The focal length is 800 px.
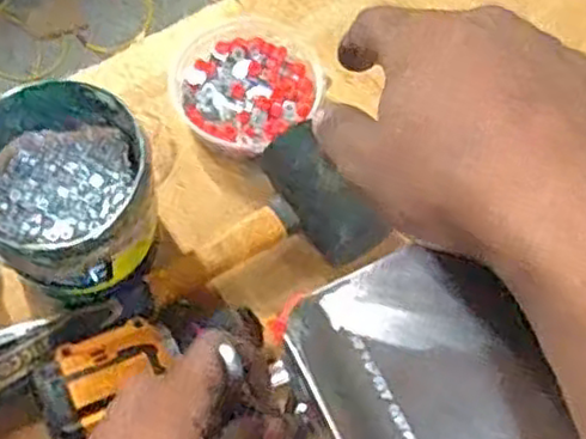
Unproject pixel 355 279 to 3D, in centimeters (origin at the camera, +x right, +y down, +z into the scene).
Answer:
(2.0, 1.9, 26.7)

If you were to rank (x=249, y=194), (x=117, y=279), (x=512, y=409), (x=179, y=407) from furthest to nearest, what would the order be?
(x=249, y=194)
(x=117, y=279)
(x=179, y=407)
(x=512, y=409)

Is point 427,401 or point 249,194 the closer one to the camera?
point 427,401

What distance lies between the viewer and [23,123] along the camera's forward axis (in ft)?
1.597

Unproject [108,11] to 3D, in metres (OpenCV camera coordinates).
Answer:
(-0.388, -0.436, 1.636)

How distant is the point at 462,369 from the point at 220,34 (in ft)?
1.439

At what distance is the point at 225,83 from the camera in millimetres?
617

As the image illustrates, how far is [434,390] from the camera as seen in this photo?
10.07 inches

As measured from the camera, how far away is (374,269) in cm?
26.8

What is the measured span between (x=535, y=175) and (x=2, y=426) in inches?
16.40

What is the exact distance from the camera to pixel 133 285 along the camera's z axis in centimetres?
54.2

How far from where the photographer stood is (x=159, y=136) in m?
0.613

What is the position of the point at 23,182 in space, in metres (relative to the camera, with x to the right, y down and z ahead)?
(-0.170, -0.023, 0.496)

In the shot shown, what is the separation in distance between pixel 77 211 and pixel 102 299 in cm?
7.2

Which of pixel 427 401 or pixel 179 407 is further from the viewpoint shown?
pixel 179 407

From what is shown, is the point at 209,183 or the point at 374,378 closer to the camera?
the point at 374,378

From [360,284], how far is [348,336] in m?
0.018

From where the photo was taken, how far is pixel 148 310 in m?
0.538

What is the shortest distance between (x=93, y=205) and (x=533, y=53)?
0.313m

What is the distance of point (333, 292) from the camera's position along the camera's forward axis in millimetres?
267

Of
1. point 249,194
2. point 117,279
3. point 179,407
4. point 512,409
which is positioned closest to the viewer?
point 512,409

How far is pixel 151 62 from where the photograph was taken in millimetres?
639

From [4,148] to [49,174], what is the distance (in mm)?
34
